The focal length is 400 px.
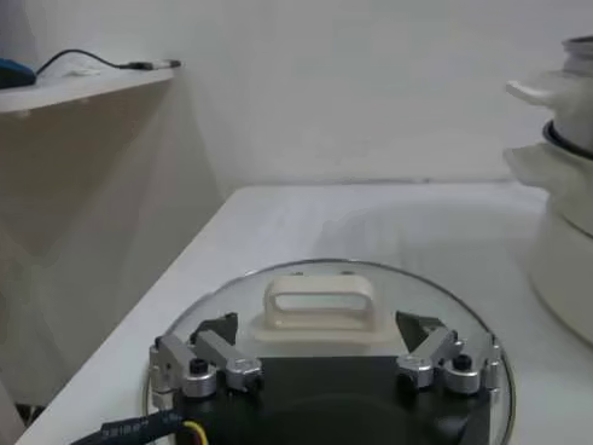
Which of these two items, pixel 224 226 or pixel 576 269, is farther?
pixel 224 226

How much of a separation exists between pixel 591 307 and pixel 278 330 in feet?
0.784

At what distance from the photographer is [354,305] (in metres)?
0.312

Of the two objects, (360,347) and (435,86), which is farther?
(435,86)

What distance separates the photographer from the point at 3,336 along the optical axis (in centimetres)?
101.1

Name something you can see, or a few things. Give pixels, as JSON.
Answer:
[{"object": "glass lid", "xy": [318, 302]}]

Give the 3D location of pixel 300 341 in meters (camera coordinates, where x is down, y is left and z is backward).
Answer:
(0.093, -0.003, -0.310)

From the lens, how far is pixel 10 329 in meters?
0.996

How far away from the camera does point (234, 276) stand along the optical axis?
17.72 inches

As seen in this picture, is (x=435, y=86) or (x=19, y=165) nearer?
(x=435, y=86)

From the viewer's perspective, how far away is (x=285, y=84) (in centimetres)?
65.2

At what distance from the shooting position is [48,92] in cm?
42.3

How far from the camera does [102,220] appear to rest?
2.668 ft

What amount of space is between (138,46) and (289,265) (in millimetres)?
481

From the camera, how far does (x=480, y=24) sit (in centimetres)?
57.3

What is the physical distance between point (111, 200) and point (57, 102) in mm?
386

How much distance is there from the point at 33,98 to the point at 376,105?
469 millimetres

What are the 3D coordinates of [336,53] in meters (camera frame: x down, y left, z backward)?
(-0.263, -0.062, -0.622)
